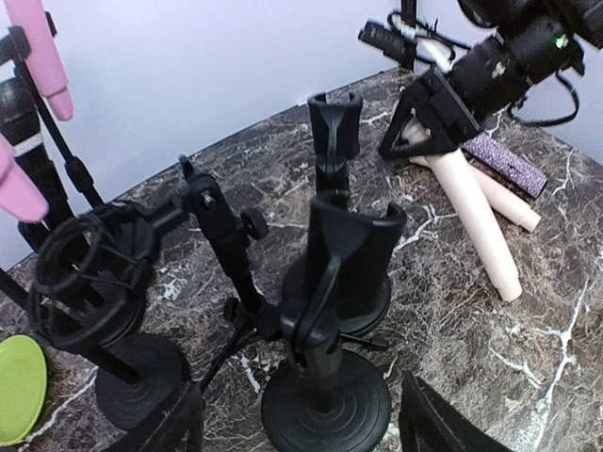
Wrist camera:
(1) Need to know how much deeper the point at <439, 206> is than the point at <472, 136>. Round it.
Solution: 18 cm
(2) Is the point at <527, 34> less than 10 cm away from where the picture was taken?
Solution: No
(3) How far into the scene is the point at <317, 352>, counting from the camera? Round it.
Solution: 11 cm
